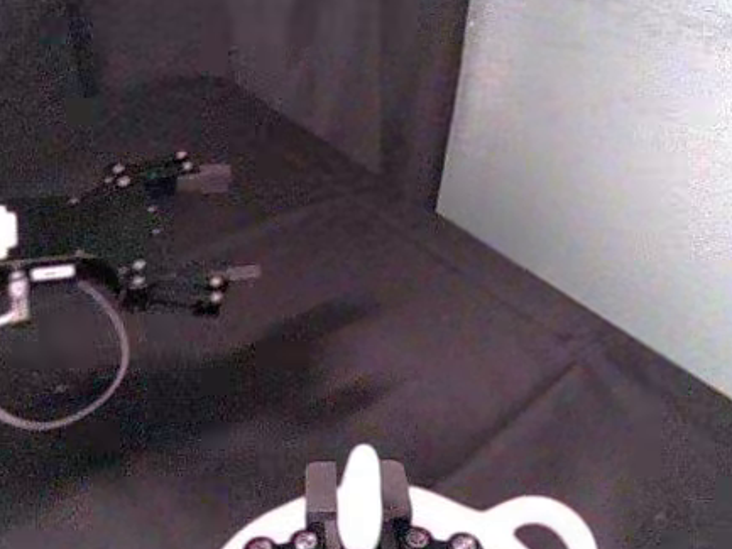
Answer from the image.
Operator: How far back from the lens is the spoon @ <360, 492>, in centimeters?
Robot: about 14.4 cm
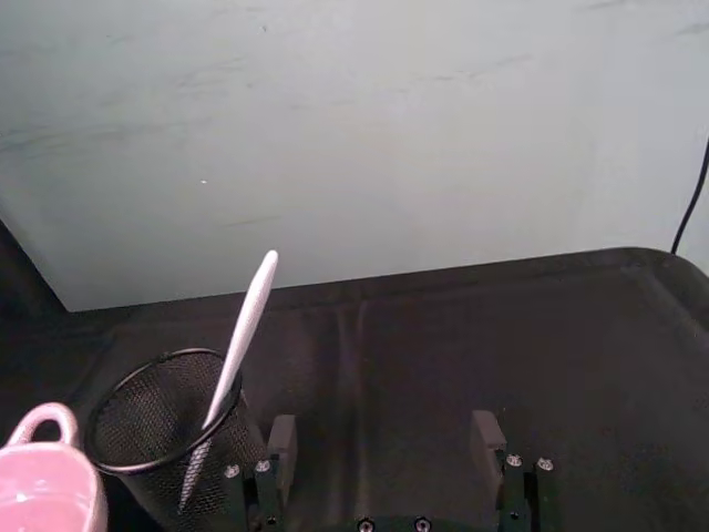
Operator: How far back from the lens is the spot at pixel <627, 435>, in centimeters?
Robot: about 29.3 cm
